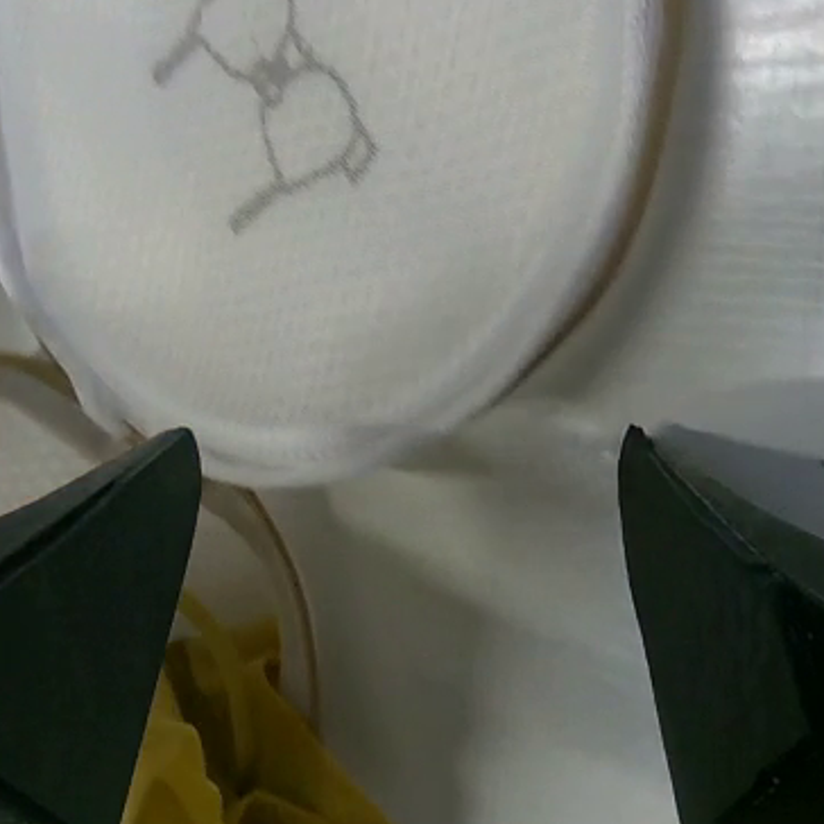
- How far apart are the jaw tips and the lid at pixel <315, 66>? Use cm.
- 7.7 cm
